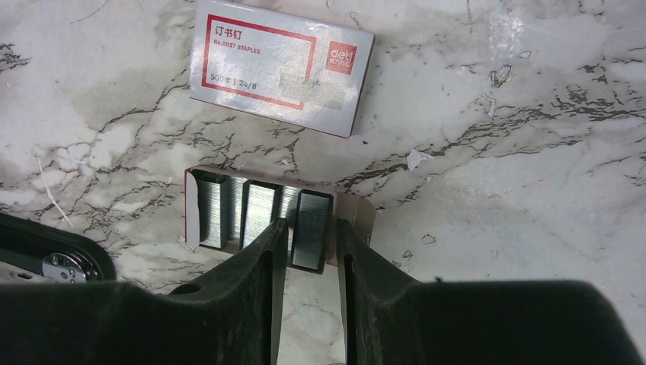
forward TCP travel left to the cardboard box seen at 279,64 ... 0.034 m
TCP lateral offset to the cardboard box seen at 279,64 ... 0.012 m to the left
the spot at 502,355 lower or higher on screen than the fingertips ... lower
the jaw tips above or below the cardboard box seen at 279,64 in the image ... below
